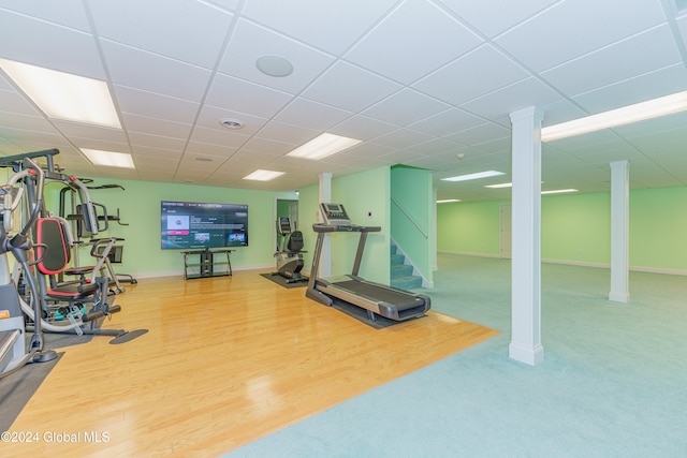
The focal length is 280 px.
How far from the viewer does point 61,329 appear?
3.07m

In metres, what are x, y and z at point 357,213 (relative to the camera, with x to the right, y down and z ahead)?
(0.30, -0.31, 5.89)

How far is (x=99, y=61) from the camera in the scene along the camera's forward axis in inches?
74.9

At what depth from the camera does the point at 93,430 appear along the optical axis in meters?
1.76

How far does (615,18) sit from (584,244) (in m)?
9.65

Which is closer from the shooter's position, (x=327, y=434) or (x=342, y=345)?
(x=327, y=434)

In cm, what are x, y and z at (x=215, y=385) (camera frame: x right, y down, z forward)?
(-103, 126, 226)

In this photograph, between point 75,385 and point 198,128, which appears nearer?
point 75,385

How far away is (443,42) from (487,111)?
4.14ft

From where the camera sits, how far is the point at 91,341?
121 inches

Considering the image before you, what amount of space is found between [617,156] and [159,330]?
6910 millimetres

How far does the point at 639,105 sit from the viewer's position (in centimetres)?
269

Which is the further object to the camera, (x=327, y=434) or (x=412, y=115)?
(x=412, y=115)

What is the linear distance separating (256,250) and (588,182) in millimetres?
8722

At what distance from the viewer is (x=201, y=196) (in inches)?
297

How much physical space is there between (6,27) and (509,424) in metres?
3.81

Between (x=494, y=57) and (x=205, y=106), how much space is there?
241 centimetres

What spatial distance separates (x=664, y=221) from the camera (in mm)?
7559

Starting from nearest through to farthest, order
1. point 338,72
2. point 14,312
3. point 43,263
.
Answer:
point 338,72, point 14,312, point 43,263

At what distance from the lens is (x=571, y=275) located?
23.6ft

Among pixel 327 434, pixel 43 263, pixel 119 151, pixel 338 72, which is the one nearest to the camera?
pixel 327 434

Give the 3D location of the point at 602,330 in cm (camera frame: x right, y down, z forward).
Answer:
(315, 124, 342)

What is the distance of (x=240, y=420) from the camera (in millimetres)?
1854
